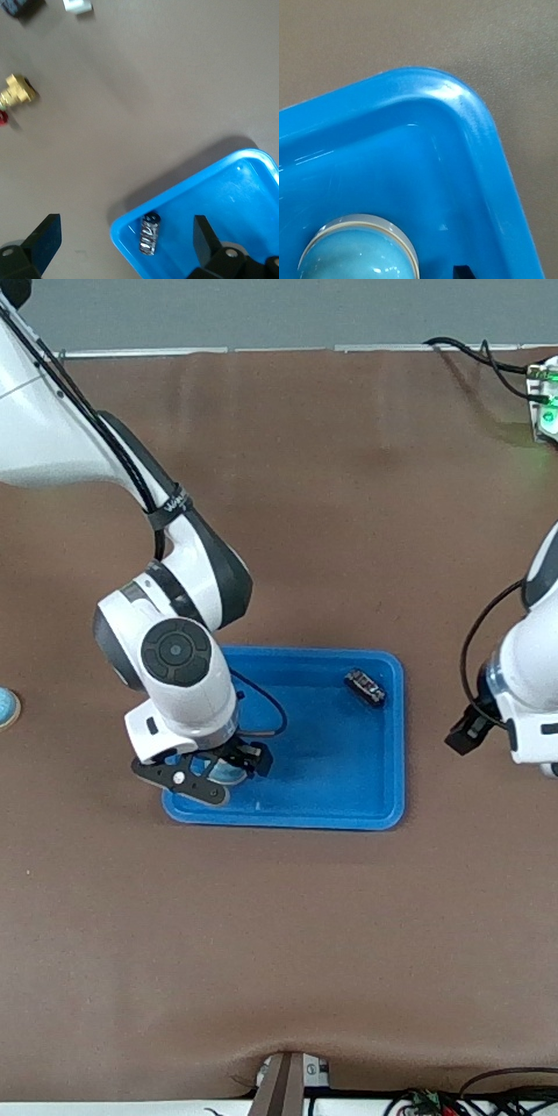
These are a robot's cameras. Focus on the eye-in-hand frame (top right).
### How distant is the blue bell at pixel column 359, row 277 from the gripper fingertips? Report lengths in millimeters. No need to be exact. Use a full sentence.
The Euclidean distance from the gripper fingertips to the blue bell at pixel column 359, row 277 is 31 mm.

